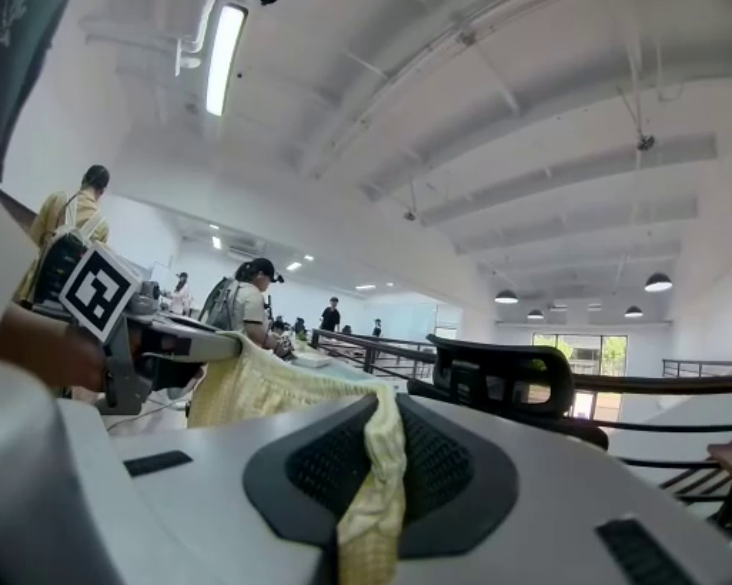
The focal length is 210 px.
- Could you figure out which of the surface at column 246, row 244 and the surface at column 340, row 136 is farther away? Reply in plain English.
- Depth comparison of the surface at column 246, row 244 and the surface at column 340, row 136: the farther is the surface at column 246, row 244.
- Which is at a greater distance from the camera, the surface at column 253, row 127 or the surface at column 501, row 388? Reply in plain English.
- Out of the surface at column 253, row 127 and the surface at column 501, row 388, the one further from the camera is the surface at column 253, row 127.
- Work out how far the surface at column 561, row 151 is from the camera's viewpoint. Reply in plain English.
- Measured from the camera, the surface at column 561, row 151 is 2.03 meters away.
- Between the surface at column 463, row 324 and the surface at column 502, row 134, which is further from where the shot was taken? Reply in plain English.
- Between the surface at column 463, row 324 and the surface at column 502, row 134, the one that lies farther from the camera is the surface at column 463, row 324.
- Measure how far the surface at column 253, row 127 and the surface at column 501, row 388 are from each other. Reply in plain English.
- As the crow flies, the surface at column 253, row 127 to the surface at column 501, row 388 is 3.98 meters.
